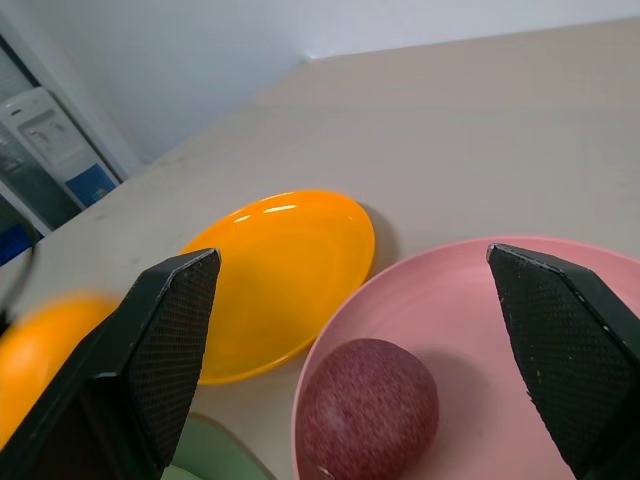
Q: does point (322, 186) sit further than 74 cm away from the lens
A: no
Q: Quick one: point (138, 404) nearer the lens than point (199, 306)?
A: yes
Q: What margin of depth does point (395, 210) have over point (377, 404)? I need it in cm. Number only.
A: 16.5
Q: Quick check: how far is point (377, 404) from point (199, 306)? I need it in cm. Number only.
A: 10.6
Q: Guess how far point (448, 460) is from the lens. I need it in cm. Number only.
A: 16.7
